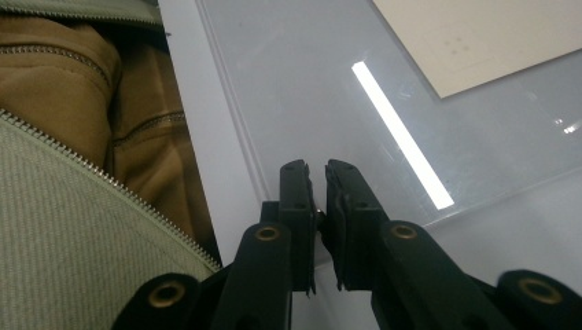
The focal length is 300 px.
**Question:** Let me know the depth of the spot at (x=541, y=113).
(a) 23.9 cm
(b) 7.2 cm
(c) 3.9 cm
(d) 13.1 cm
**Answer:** d

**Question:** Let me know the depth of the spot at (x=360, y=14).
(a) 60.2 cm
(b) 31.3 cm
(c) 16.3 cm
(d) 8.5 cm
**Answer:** c

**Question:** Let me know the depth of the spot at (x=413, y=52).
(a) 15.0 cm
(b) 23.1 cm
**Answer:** a

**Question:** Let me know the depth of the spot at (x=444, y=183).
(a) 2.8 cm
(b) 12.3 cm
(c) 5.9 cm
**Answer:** b

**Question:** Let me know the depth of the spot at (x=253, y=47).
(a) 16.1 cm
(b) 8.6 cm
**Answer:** a

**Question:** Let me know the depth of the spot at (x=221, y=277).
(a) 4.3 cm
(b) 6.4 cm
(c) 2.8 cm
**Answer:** b

